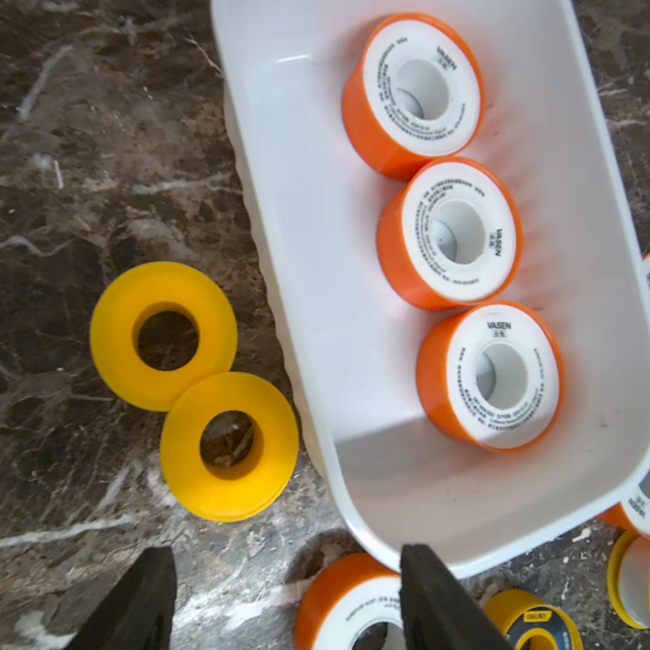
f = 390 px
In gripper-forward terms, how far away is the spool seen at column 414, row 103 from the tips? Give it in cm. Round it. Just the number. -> 18
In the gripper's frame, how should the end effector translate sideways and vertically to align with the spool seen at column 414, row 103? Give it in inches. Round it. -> 3 right, 4 up
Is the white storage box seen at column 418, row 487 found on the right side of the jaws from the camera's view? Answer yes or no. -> yes
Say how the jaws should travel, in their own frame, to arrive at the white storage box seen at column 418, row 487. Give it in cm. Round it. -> 7 right, 6 down, 8 forward
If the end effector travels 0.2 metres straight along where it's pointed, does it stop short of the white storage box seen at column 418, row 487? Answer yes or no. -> no
